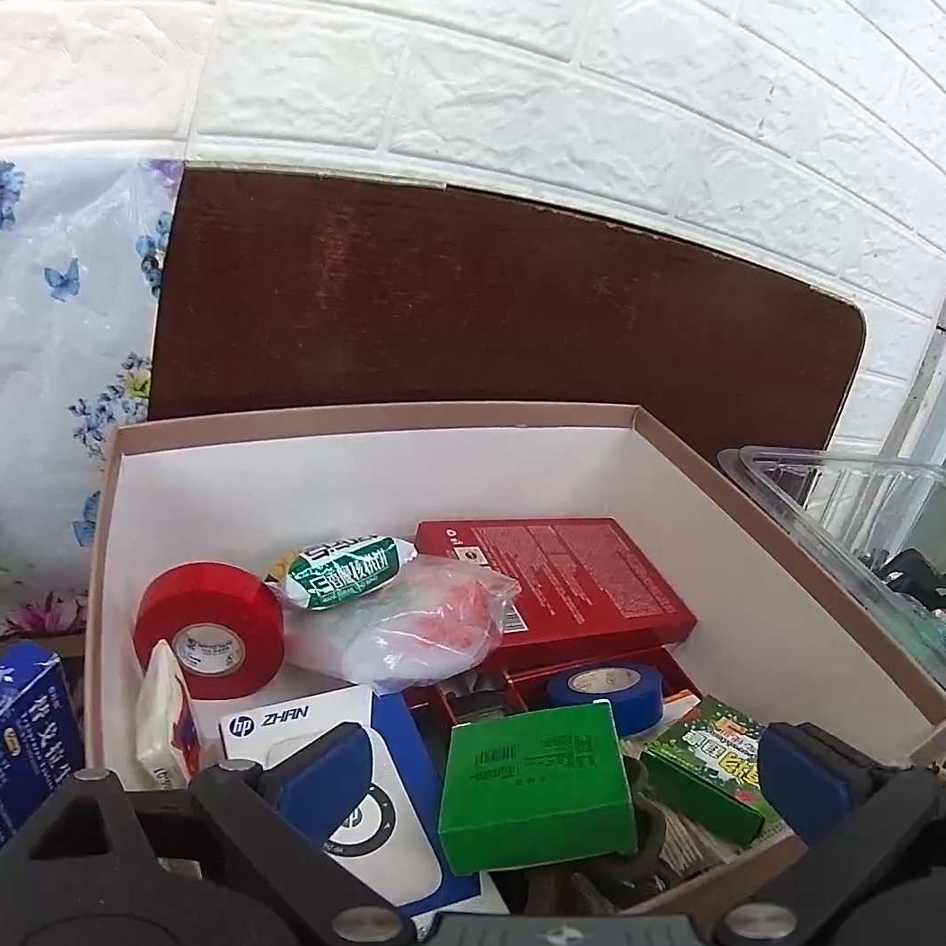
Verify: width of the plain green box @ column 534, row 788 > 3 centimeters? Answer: yes
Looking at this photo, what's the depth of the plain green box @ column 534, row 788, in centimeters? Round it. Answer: 20 centimeters
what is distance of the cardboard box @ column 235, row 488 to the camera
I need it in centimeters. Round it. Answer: 30 centimeters
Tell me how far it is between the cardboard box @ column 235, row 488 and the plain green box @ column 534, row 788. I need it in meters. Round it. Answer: 0.21 meters
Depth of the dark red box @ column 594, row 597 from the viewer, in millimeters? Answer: 364 millimeters
